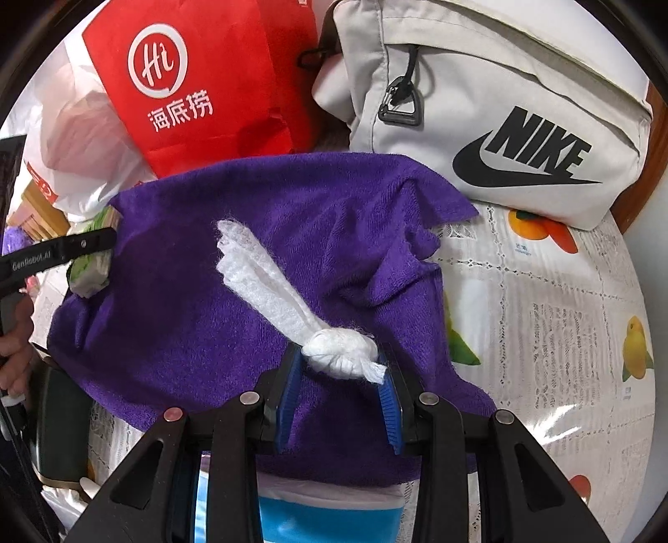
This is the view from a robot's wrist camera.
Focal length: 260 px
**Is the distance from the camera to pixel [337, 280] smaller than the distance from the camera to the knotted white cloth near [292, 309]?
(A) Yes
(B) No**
B

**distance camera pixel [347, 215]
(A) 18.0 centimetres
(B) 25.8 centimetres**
A

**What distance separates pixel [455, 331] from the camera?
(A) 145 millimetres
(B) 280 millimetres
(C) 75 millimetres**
A

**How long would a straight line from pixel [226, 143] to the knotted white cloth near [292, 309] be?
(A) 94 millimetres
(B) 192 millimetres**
B

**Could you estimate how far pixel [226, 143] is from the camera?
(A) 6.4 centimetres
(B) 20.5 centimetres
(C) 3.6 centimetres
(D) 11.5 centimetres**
B

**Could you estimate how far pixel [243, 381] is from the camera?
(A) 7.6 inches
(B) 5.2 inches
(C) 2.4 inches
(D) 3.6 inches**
B

